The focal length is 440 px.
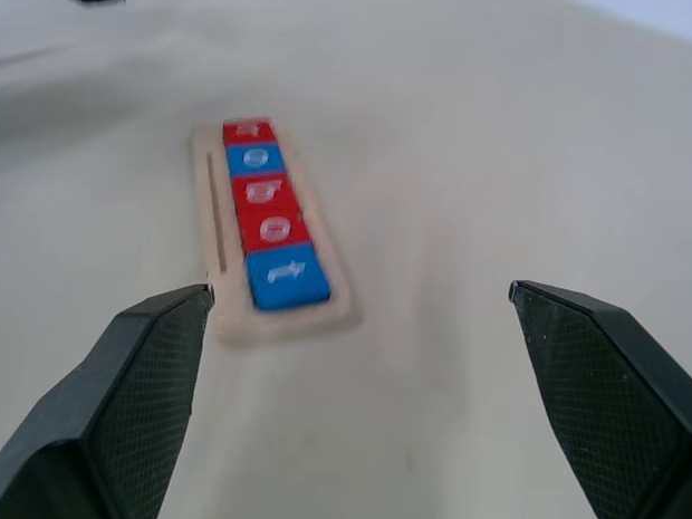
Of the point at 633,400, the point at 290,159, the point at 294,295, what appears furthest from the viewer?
the point at 290,159

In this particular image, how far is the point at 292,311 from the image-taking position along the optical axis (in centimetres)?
17.9

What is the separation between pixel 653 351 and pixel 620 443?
1.5 cm

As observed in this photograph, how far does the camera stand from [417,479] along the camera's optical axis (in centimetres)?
13.1

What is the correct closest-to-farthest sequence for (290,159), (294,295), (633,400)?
(633,400), (294,295), (290,159)

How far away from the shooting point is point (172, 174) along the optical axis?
0.793 ft

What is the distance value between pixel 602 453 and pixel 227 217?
183 mm

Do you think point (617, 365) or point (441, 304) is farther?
point (441, 304)

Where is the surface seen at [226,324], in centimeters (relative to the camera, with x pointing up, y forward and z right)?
(-2.5, 17.0, -4.6)

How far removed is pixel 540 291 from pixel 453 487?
0.071 meters

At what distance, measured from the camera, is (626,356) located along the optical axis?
66 mm

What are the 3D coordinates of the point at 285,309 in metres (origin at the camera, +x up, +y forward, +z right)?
(-0.020, 0.178, -0.025)

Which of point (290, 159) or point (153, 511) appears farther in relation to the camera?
point (290, 159)

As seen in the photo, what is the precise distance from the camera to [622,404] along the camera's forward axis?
2.58 inches

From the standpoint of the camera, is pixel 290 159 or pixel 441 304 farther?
pixel 290 159

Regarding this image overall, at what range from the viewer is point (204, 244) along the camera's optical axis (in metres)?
0.199

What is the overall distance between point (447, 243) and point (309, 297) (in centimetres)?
7.0

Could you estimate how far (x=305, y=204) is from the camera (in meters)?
0.221

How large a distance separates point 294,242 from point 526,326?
120 mm

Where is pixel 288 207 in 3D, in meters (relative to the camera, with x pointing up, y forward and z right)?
(0.026, 0.216, -0.028)

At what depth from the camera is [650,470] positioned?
6.1 centimetres

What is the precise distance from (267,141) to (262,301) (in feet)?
0.387

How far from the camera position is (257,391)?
153mm
